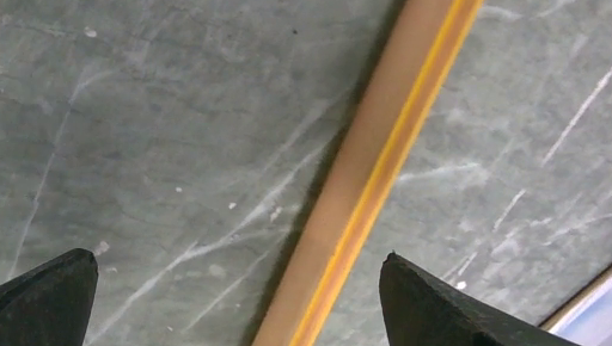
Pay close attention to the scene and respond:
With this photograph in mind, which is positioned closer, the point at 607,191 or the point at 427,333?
the point at 427,333

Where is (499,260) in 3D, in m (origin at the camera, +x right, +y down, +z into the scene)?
(0.110, 0.051, 0.305)

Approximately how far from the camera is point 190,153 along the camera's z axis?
172 millimetres

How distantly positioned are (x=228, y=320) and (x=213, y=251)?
38mm

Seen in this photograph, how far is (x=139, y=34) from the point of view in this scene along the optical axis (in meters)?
0.148

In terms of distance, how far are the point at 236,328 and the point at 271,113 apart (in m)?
0.097

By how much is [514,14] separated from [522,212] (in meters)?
0.117

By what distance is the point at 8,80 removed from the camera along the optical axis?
13.4cm

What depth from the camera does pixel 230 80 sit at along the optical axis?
16.9cm

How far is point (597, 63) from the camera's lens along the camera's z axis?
0.271m

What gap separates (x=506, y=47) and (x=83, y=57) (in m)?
0.173

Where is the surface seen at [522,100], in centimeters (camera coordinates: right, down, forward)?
(10.0, -3.3, 25.3)

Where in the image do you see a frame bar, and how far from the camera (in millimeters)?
(373, 187), 199 millimeters

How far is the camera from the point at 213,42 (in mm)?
160

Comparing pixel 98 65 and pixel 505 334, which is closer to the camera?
pixel 505 334

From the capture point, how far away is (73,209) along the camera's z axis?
6.23 inches

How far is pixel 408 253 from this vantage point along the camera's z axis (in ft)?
0.848

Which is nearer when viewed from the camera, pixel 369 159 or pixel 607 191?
pixel 369 159
